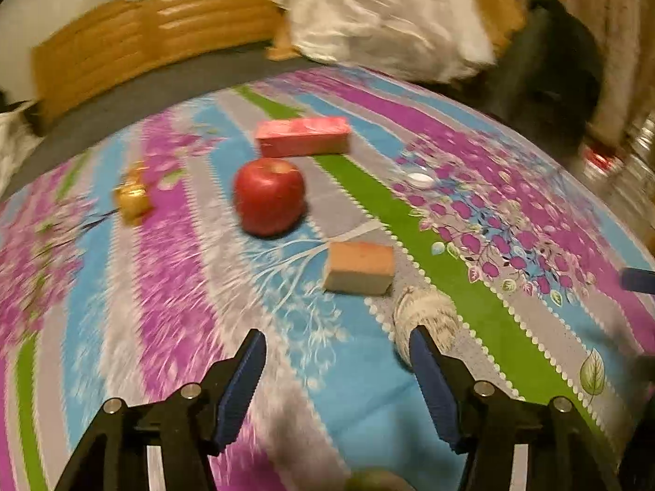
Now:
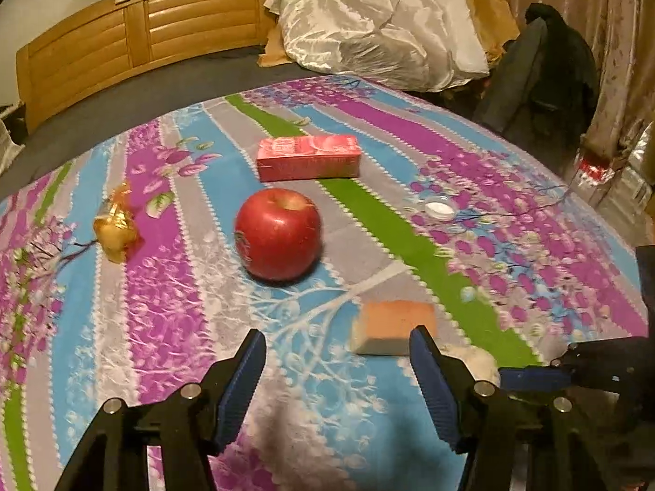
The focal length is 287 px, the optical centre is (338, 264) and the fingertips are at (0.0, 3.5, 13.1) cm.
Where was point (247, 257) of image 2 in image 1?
[241, 214]
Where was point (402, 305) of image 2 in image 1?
[365, 246]
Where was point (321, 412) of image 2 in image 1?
[288, 336]
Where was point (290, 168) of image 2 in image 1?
[287, 146]
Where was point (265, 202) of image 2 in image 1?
[256, 168]
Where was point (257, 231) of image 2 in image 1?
[249, 190]
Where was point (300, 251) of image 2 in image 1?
[285, 207]
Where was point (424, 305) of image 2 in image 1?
[385, 247]
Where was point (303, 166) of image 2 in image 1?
[298, 144]
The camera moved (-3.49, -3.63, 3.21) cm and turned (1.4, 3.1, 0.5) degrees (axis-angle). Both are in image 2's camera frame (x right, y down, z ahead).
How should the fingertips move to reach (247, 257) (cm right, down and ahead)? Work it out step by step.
Same point in image 1: (241, 214)
Lens distortion: too large to triangulate
Depth ≈ 22.2 cm
Right of the camera ≈ -7.3 cm
Down from the camera ≈ -0.6 cm
From the fingertips = (right, down, depth) - fingertips = (-7.3, -0.6, 22.2) - (0.0, 3.5, 13.1) = (-7.3, -4.1, 9.1) cm
Between the fingers? no
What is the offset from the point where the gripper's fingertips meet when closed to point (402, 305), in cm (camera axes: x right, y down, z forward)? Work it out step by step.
Same point in image 1: (365, 246)
Lens distortion: small
With the camera's turn undone = (365, 246) rotated by (-1.4, -3.1, -0.5) degrees = (349, 253)
Shift in x = 349 - 402 = -53 px
Pixels from centre = 349 - 338 = 11 px
Depth = (focal length × move right - pixels from centre × move ahead) / shift = (287 × (-3.49) - 11 × 3.21) / (-53) = (-1001.63 - 35.31) / (-53) = -1036.94 / (-53) = 19.6 cm
Right of the camera = (x - centre x) × depth / focal length = (402 - 338) × 19.6 / 287 = 4.4 cm
Down from the camera = (y - centre y) × depth / focal length = (305 - 264) × 19.6 / 287 = 2.8 cm
From the fingertips = (right, down, depth) - fingertips = (4.4, 2.8, 19.6) - (0.0, 3.5, 13.1) = (4.4, -0.7, 6.5) cm
Between the fingers? no
